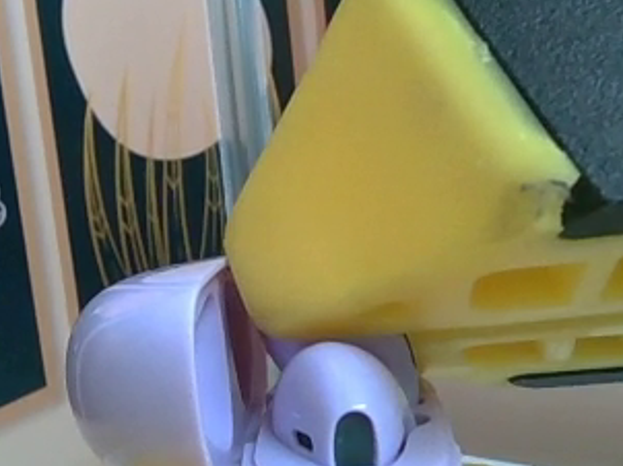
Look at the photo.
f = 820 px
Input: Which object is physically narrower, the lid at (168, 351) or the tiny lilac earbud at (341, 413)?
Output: the tiny lilac earbud
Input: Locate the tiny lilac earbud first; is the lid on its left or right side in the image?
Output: left
